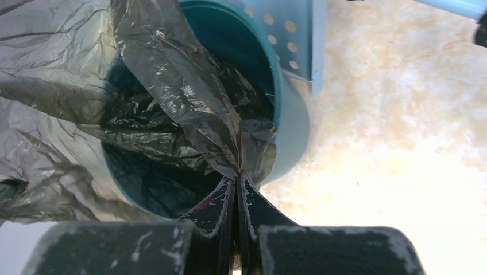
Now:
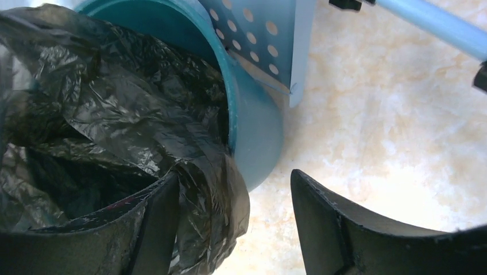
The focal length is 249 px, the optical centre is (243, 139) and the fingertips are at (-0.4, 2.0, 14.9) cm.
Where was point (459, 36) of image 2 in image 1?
[459, 4]
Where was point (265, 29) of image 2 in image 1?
[285, 28]
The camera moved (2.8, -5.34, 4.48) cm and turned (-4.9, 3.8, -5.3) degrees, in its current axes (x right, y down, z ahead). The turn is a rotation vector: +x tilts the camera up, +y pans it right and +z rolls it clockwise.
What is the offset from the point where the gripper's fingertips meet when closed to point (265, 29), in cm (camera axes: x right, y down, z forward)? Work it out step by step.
In image 1: (285, 28)
Lens distortion: small
Corrected for the turn = (285, 28) rotated by (4.9, -3.8, 5.3) degrees = (281, 7)
Parallax in y = 7 - 29 = -22 px
Pixels from centre = 7 - 139 = -132 px
Depth = (focal length · move down - pixels from centre · move ahead) / parallax = (249 · (-5.34) - (-132) · 4.48) / (-22) = (-1329.66 - (-591.36)) / (-22) = -738.3 / (-22) = 33.6 cm
Right of the camera = (x - centre x) · depth / focal length = (265 - 243) · 33.6 / 249 = 3.0 cm
Down from the camera = (y - centre y) · depth / focal length = (29 - 139) · 33.6 / 249 = -14.8 cm
Offset = (right, down, depth) - fingertips = (3.0, -14.8, 33.6) - (-0.4, 2.0, 14.9) = (3.4, -16.8, 18.7) cm
Between the fingers? no
